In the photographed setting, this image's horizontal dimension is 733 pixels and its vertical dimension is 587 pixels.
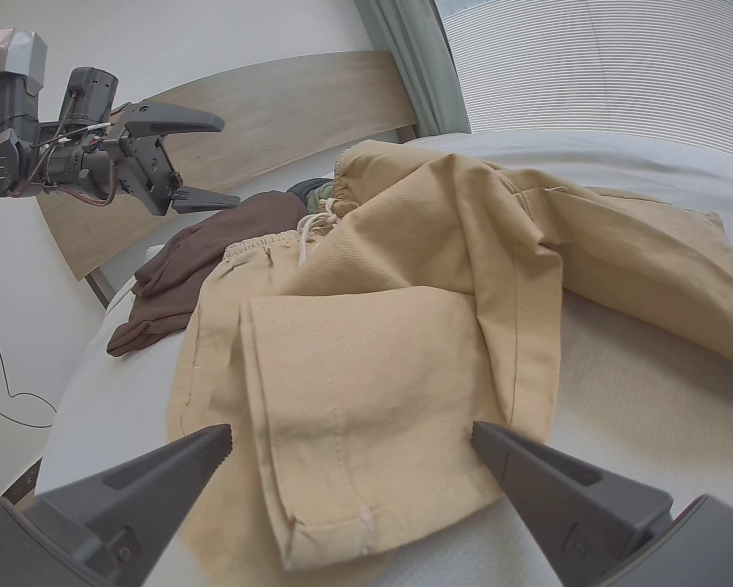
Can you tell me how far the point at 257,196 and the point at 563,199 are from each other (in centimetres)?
46.7

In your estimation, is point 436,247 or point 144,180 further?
point 144,180

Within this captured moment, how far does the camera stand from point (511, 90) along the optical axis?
806mm

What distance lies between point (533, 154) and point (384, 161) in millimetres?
346

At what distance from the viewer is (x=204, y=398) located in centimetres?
13.6

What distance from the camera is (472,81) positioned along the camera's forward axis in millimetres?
887

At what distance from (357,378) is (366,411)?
0.012 metres

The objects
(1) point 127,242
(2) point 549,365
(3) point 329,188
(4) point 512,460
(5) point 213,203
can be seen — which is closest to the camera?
(4) point 512,460

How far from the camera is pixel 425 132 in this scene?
43.83 inches

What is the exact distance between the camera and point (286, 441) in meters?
0.072

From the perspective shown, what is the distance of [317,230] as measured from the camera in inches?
11.45

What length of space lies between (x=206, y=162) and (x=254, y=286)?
0.702 meters

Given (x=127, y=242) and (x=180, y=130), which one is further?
(x=127, y=242)

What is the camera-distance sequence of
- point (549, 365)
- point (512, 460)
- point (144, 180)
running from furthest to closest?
point (144, 180)
point (549, 365)
point (512, 460)

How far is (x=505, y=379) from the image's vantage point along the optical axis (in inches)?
3.78

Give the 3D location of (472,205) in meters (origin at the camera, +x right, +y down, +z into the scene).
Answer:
(0.053, -0.044, 0.120)

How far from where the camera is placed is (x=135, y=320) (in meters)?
0.234

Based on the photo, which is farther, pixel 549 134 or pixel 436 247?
pixel 549 134

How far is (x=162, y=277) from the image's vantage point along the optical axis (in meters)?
0.297

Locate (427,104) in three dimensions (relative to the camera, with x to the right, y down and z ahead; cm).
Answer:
(28.6, -86.0, 101.1)

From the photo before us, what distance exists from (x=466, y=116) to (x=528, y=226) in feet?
3.902

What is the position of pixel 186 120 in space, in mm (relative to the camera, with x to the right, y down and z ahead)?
(-124, -122, 134)

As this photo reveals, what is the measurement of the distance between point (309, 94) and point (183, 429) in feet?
3.540
